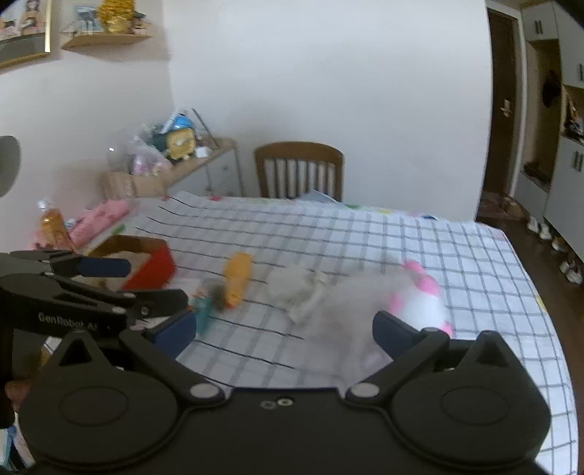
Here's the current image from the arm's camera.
From the viewpoint of this photo, the plush toy at 419,296 is 27.1 cm away.
The distance from the camera to the spot at 425,261 is 45.2 cm.
The spot at 160,91 has a depth from the camera of 113.8 cm.
A string stretched from the plush toy at 419,296 to the spot at 425,261 would measure 21.2 cm.
distance from the spot at 317,28 to the spot at 364,403 is roughly 133.9 cm
